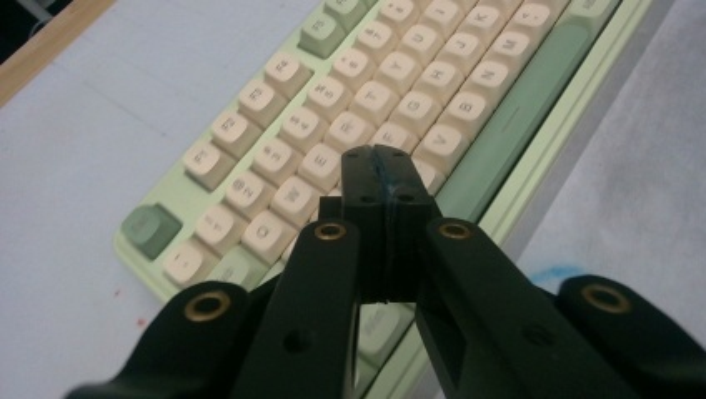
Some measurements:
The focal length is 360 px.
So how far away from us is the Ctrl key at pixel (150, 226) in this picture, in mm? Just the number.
149

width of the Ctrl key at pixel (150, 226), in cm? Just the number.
2.0

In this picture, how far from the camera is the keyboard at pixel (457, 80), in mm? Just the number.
157

